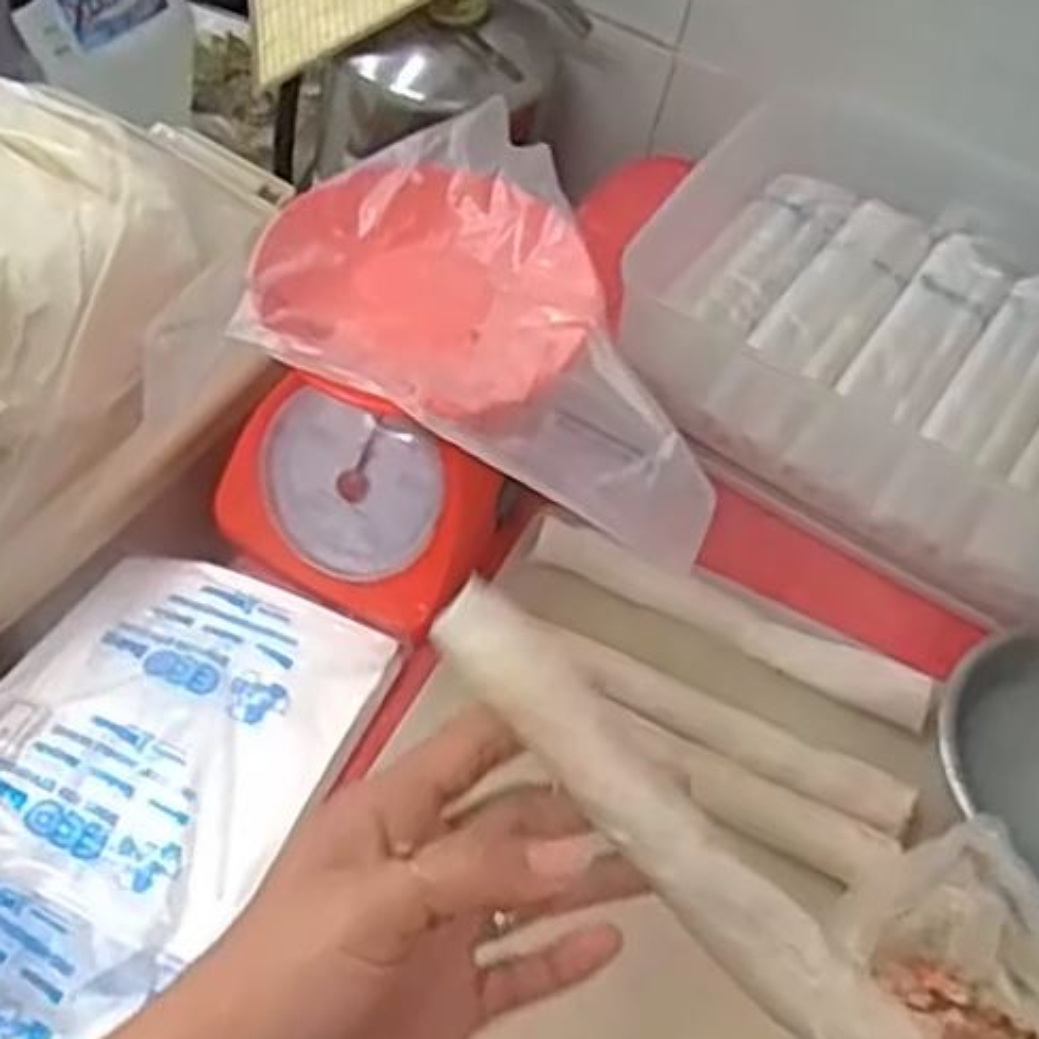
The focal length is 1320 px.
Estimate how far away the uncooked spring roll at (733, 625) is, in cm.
70.0
